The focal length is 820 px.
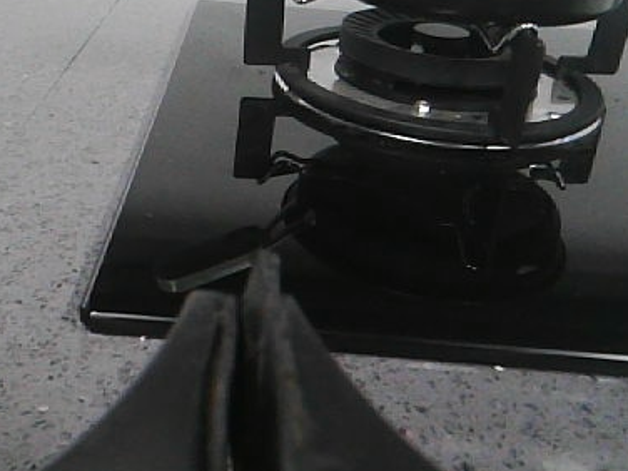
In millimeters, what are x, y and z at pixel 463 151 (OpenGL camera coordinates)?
(70, 40, -388)

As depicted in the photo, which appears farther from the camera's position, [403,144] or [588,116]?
[588,116]

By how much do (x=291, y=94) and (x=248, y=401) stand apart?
0.338 metres

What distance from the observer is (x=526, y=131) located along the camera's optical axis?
400 mm

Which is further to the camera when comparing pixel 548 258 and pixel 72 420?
pixel 548 258

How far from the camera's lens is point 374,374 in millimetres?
247

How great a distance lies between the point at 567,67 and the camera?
0.500 metres

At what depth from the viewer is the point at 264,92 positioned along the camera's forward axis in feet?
1.453

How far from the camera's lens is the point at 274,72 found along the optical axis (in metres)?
0.474

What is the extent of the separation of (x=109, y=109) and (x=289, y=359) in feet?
1.120

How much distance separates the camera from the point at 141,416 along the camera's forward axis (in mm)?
79

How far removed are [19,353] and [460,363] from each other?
0.131m

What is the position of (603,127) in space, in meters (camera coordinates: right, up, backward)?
(0.152, 0.058, -0.445)

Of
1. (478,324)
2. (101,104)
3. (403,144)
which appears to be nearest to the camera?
(478,324)

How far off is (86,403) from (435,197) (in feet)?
0.579

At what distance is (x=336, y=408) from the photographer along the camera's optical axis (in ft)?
0.271

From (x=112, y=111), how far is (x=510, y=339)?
237mm

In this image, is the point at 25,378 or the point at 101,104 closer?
the point at 25,378

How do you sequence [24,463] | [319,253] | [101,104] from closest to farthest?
[24,463] → [319,253] → [101,104]

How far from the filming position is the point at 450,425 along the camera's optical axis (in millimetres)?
232

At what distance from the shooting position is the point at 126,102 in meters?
0.419

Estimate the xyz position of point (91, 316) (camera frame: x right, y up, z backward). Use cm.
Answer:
(-6.8, -2.5, -25.0)

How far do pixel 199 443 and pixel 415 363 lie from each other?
7.25 inches
